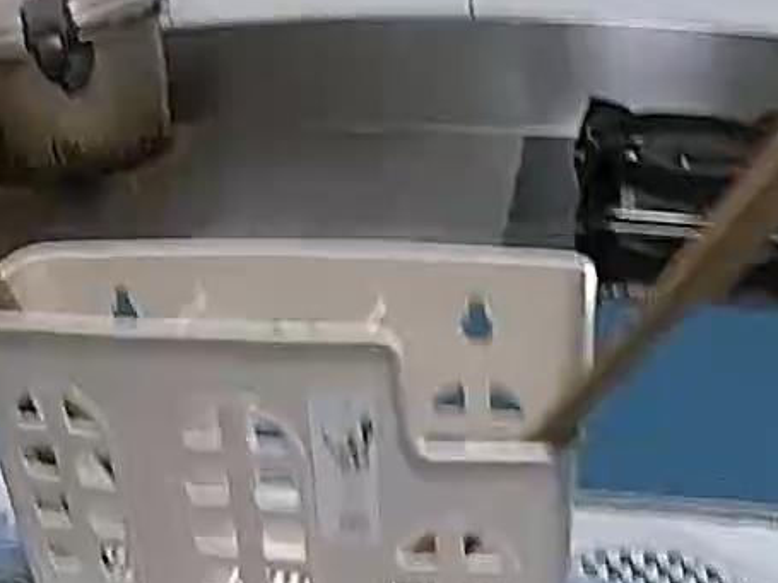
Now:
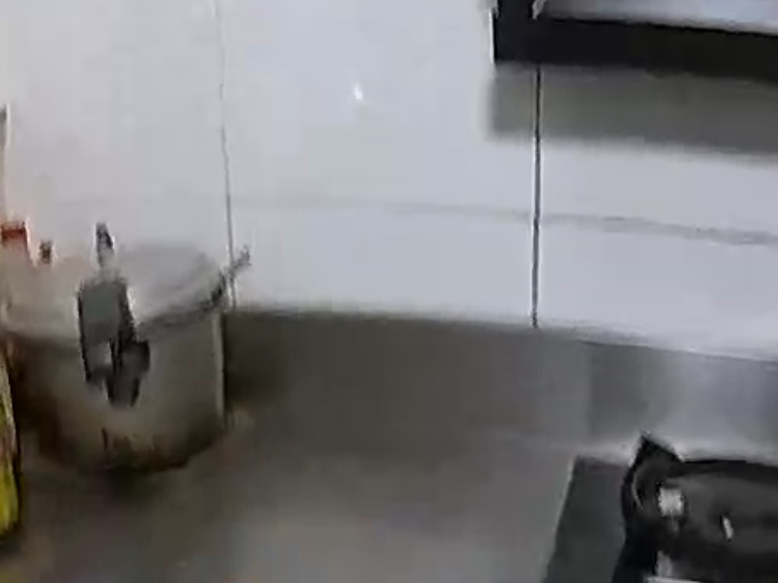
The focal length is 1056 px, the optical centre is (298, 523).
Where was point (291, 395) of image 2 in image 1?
[233, 108]
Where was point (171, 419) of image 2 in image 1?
[120, 124]
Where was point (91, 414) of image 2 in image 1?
[39, 125]
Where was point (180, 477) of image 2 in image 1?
[129, 180]
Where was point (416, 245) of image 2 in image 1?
out of view
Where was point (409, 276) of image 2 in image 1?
out of view
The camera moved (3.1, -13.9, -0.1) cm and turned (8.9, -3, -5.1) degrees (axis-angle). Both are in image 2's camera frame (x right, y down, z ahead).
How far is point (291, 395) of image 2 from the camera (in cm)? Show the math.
Match in image 1: (233, 108)
Lens distortion: too large to triangulate
Depth by eye ≈ 113.3 cm
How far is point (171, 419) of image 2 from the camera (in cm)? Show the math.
Match in image 1: (120, 124)
Lens distortion: too large to triangulate
Depth by eye ≈ 100.1 cm
